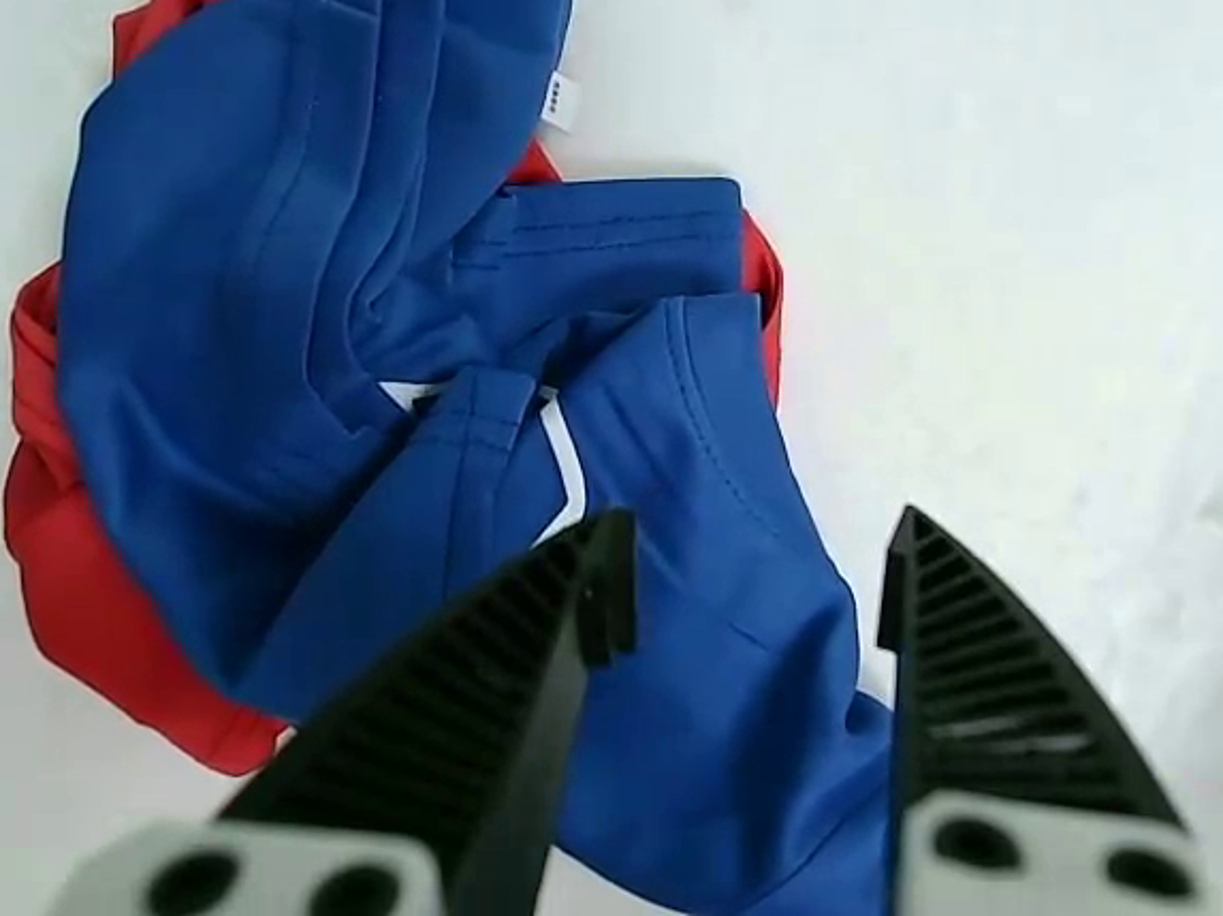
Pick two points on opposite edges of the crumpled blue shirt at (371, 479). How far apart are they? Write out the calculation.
Real span ≈ 14.0 cm
Edge pixels: (120, 553), (761, 366)
Apparent span = sqrt((761 - 120)^2 + (553 - 366)^2) = 668 px
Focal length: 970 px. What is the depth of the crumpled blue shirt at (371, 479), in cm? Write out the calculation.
Distance = focal length * real span / apparent span = 970 * 14.0 / 668 = 20.3 cm
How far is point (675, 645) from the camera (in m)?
0.221
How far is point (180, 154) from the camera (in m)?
0.205
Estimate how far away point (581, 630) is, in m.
0.114
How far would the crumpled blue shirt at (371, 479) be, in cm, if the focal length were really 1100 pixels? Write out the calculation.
Distance = focal length * real span / apparent span = 1100 * 14.0 / 668 = 23.1 cm
